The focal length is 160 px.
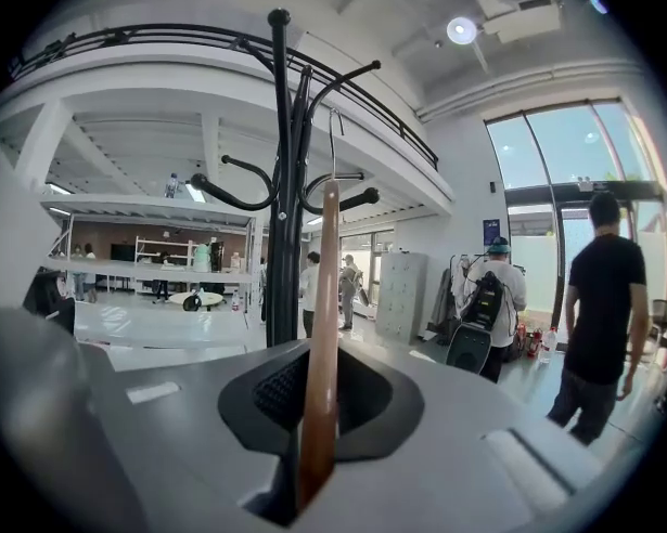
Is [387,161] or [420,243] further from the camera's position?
[420,243]

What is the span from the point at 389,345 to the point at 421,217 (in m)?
2.640

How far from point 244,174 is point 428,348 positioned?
3803mm

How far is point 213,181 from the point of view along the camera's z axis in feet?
6.004

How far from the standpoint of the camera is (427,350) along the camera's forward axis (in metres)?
2.112

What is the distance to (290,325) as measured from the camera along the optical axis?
0.250 m

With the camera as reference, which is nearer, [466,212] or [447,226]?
[466,212]

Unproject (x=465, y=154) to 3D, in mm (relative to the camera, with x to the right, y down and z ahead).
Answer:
(2523, -2101, 2200)

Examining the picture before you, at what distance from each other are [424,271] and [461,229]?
1062mm

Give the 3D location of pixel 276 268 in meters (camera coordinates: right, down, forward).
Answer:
(-0.086, 0.003, 0.235)

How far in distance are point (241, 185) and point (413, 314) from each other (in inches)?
150.83

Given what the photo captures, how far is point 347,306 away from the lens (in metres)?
3.509

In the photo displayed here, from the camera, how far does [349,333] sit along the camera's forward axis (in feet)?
11.017

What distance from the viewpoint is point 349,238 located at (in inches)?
194.73

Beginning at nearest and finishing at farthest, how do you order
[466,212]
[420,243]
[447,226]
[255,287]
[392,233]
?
[255,287] → [466,212] → [447,226] → [420,243] → [392,233]

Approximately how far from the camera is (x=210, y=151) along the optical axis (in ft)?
4.050

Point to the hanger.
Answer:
(321,343)

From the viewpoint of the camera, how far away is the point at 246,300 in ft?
4.572
